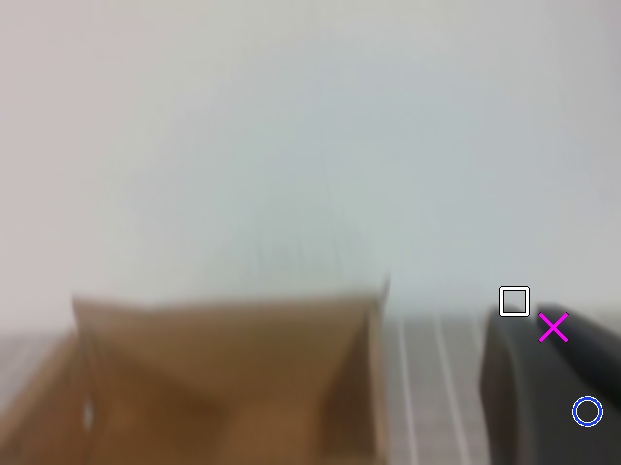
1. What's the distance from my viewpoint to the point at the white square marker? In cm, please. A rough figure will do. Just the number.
56
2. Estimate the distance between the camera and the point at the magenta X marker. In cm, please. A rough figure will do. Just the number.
10
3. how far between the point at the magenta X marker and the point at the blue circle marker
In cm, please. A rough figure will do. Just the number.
5
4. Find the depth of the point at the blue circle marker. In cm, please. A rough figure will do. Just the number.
5
